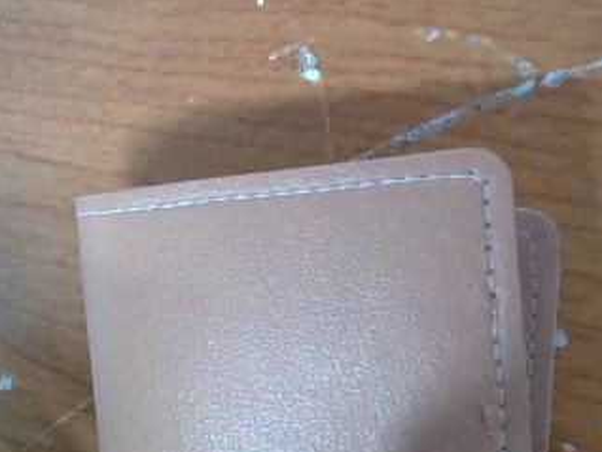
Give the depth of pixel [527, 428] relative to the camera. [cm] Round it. 9 cm.
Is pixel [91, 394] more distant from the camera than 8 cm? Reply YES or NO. YES.
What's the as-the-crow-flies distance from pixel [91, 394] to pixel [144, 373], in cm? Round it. 4 cm.
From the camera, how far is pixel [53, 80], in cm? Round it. 15 cm.
